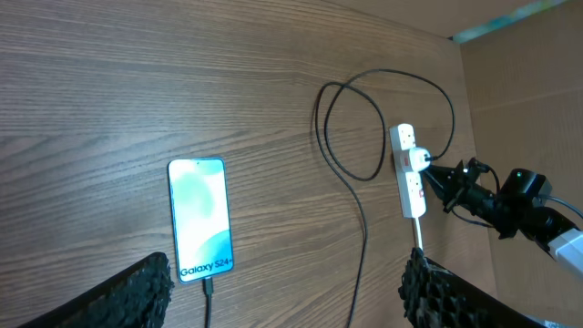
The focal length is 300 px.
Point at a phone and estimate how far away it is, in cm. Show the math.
Pixel: (197, 178)
Endpoints: (195, 159), (206, 276)
Span in pixels = √((206 - 195)² + (276 - 159)²) = 118 px
Physical span ≈ 15.6 cm
Depth = focal length · physical span / span in pixels = 300 · 15.6 / 118 = 39.7 cm
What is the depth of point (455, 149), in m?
0.834
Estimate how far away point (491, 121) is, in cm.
86.6
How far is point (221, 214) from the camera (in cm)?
41.2
